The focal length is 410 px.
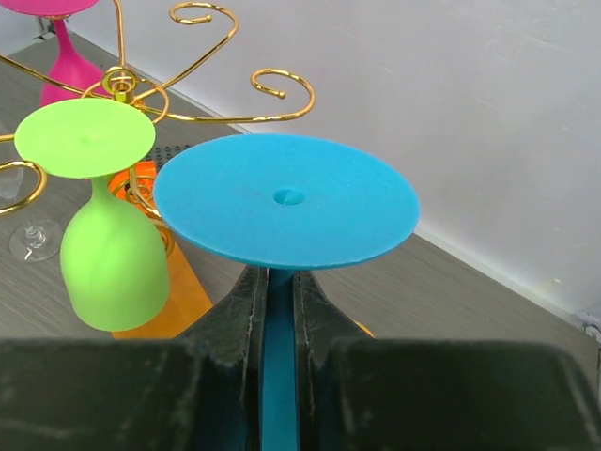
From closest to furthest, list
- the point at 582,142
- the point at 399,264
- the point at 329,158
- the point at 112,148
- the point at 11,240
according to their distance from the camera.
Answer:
the point at 329,158 < the point at 112,148 < the point at 582,142 < the point at 11,240 < the point at 399,264

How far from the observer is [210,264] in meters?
0.571

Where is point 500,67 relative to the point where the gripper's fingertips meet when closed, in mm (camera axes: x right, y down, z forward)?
(244, -204, 334)

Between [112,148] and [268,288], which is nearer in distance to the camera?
[268,288]

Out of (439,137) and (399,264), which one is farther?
(399,264)

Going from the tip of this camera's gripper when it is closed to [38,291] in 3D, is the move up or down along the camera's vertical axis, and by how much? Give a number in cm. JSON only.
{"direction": "down", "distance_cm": 6.6}

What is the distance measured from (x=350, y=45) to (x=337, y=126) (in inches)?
5.17

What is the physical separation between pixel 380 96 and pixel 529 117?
19.2cm

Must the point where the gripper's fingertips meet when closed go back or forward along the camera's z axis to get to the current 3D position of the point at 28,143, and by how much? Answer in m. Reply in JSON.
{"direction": "forward", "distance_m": 0.067}

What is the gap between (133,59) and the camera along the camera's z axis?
30.87 inches

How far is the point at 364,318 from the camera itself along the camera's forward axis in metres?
0.573

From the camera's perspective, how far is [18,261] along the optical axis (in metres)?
0.513

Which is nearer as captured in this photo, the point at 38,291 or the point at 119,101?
the point at 119,101

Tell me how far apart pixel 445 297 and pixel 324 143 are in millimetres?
540

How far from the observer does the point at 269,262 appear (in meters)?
0.090

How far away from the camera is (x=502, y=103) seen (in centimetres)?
50.7

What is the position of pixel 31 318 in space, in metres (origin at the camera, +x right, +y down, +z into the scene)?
(-0.325, 0.113, 0.477)

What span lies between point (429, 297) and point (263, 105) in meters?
0.416

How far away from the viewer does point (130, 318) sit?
322 mm

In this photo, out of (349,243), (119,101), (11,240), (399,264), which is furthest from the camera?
(399,264)

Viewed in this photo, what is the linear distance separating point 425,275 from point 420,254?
0.039 meters

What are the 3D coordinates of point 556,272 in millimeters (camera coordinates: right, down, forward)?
(394, 73, 631)

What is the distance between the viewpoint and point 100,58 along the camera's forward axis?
77.8 centimetres

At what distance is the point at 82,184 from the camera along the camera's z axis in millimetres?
601

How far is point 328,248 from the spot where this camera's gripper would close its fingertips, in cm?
5.6

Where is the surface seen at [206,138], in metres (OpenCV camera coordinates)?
(-0.166, -0.153, 0.710)

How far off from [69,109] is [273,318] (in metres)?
0.218
